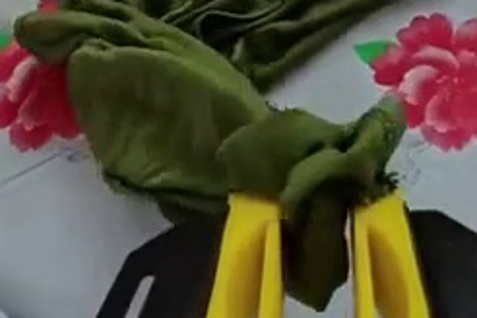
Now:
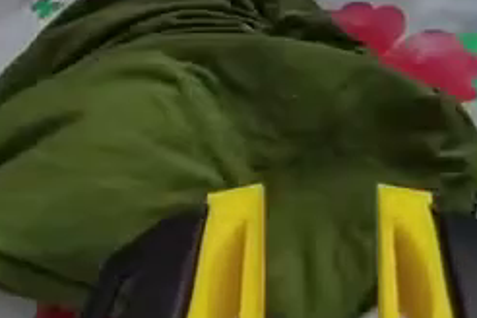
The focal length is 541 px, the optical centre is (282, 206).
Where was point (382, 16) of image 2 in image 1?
out of view
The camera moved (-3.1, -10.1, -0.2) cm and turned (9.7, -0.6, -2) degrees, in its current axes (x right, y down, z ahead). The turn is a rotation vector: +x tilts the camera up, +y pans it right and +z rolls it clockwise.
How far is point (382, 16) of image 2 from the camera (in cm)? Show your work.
Same point in image 1: out of view, so can't triangulate
Depth by eye: about 41.4 cm
